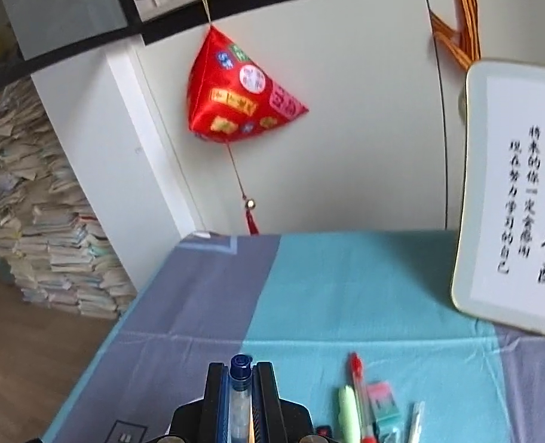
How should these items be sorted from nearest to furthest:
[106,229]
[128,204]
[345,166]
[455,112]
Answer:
[455,112]
[345,166]
[128,204]
[106,229]

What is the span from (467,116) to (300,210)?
0.447 metres

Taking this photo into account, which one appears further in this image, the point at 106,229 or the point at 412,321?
the point at 106,229

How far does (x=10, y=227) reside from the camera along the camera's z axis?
46.59 inches

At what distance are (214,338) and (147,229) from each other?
0.492 metres

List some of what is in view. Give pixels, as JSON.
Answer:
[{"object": "blue pen", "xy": [240, 419]}]

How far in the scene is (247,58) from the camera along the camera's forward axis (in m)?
0.534

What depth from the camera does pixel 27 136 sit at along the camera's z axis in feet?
2.845

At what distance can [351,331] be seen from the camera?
13.24 inches

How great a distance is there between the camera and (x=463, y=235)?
309 millimetres

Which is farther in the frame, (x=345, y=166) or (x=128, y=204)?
(x=128, y=204)

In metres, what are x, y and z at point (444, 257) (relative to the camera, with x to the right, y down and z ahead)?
(0.199, 0.035, 0.393)

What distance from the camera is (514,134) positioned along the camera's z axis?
0.269 meters

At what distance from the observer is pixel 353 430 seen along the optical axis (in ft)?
0.768

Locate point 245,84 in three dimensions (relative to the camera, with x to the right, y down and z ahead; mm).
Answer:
(-36, -203, 517)

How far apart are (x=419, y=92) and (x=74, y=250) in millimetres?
1087

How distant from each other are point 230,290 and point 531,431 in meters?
0.353

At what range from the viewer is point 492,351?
0.891 feet
